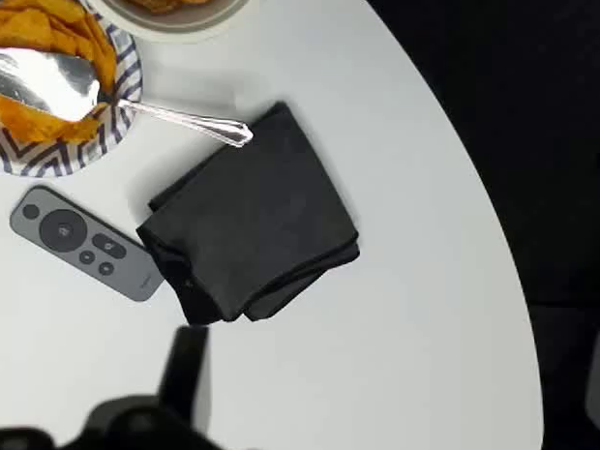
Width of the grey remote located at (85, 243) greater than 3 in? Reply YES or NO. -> NO
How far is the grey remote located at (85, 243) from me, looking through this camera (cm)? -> That's 61.0 cm.
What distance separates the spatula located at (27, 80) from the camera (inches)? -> It's 20.8 in away.
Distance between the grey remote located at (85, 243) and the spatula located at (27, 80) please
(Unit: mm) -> 145 mm
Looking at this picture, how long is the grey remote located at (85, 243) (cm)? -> Maybe 14.1 cm.
